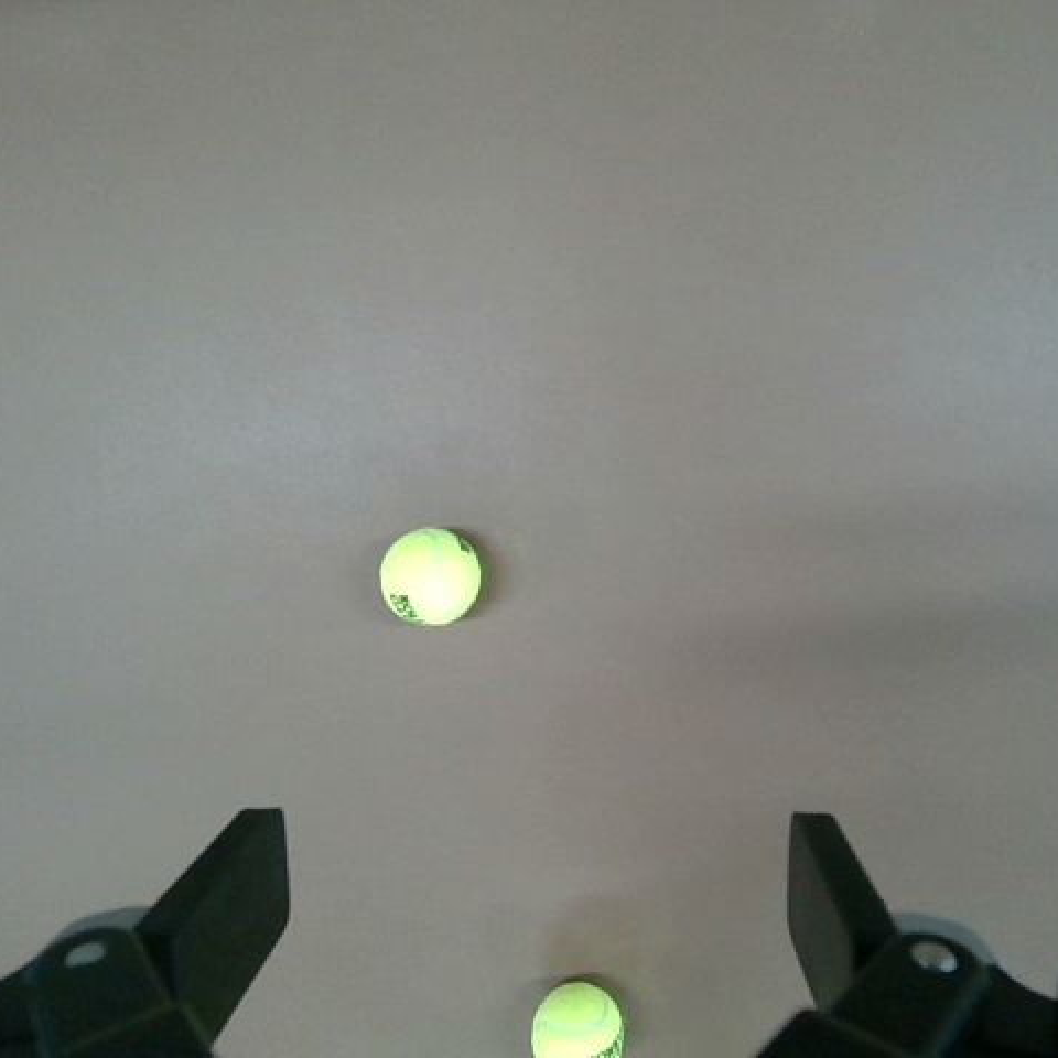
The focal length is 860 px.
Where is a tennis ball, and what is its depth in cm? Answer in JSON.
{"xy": [578, 1023], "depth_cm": 61.5}
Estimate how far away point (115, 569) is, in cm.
63.7
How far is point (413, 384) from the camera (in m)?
0.617
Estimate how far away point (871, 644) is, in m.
0.629
